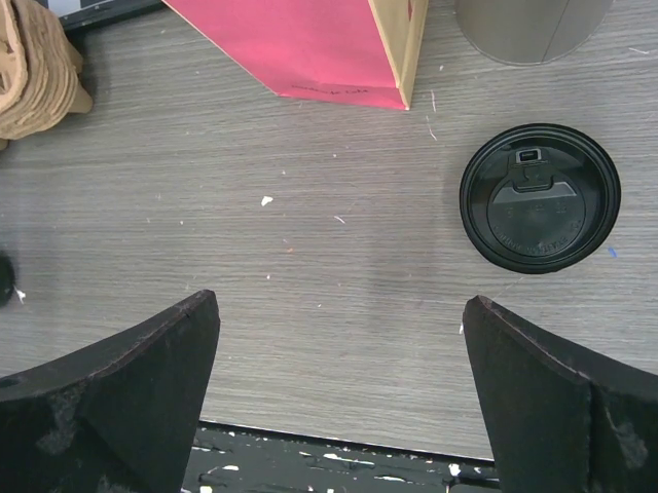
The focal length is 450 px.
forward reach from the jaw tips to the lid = 5.2 in
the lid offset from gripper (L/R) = right 4.9 in
